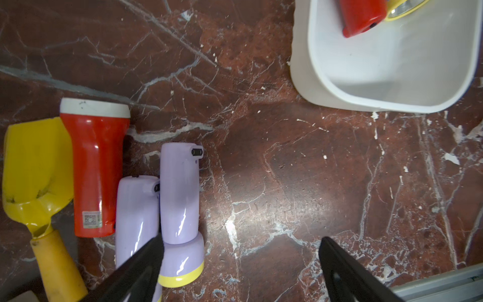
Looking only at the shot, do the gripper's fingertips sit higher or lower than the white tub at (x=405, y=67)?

Lower

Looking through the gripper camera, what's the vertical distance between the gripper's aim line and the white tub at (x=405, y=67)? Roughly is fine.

Up by 79 mm

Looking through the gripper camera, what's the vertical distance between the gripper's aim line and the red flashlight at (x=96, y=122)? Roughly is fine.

Up by 45 mm

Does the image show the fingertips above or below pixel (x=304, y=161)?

Below

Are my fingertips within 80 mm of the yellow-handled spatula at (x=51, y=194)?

No

